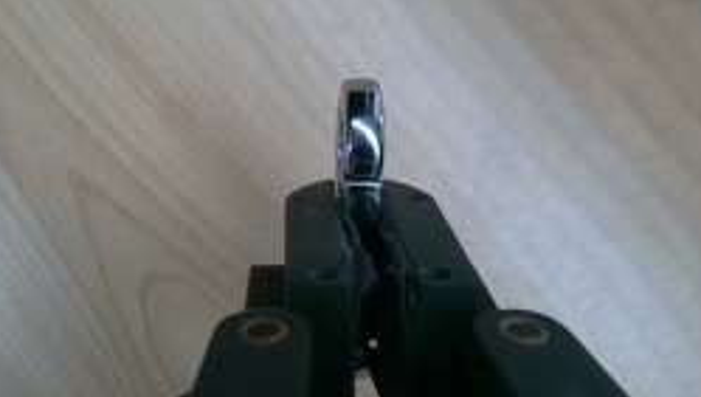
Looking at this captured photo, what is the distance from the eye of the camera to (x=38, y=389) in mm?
142

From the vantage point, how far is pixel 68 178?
147 millimetres

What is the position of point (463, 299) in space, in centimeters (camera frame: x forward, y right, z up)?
(7.9, 1.4, -1.3)

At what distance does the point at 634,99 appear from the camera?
0.16 metres

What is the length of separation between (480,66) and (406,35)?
0.066ft

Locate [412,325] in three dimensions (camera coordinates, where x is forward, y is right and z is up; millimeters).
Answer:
(79, 8, -16)

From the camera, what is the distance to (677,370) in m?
0.16

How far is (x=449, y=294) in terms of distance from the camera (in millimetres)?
78

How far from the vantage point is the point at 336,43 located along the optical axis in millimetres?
156

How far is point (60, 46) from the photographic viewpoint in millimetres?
150

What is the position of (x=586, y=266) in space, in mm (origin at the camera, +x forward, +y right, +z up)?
(156, 58, -17)

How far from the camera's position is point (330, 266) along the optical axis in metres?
0.08

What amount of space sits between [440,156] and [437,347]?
0.270ft

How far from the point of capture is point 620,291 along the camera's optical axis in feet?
0.51

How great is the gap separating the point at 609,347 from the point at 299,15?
0.371 ft

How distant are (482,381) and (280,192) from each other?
0.296 ft

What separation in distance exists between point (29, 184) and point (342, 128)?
0.09 meters

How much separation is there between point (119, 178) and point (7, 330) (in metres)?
0.05

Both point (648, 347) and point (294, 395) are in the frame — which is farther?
point (648, 347)

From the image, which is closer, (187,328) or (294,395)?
(294,395)
